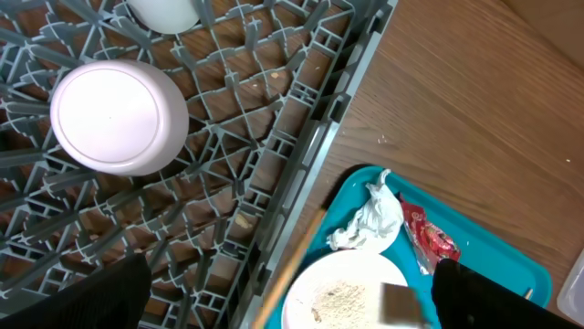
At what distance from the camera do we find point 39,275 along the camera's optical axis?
0.335 meters

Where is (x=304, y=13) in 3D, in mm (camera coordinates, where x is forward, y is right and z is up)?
(357, 14, 184)

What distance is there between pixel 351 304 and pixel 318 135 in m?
0.260

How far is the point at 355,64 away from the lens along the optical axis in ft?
0.903

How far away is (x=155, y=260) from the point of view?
14.03 inches

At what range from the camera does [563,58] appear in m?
0.449

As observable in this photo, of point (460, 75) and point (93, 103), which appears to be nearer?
point (93, 103)

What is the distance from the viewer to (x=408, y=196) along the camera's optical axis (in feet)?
1.381

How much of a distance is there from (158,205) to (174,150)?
97mm

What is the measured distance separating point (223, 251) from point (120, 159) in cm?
17.1

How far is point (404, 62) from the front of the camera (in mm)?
403

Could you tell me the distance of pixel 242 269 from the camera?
37.3 centimetres

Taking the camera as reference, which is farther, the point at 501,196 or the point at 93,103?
the point at 501,196

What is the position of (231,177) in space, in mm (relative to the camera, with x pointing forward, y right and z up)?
(369, -76, -15)

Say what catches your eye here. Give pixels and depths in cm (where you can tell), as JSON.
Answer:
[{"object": "wooden chopstick", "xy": [290, 266], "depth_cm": 40.3}, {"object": "grey dish rack", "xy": [301, 129]}, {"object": "crumb-dusted white dish", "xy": [342, 292], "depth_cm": 41.5}, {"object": "crumpled napkin", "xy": [370, 224], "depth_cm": 39.6}, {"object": "white cup", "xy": [119, 117], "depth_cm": 25.9}, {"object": "teal tray", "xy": [470, 239], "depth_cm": 45.3}]

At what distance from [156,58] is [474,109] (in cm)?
43.5

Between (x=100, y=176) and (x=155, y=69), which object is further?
(x=100, y=176)

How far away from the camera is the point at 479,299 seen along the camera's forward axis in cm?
7.3
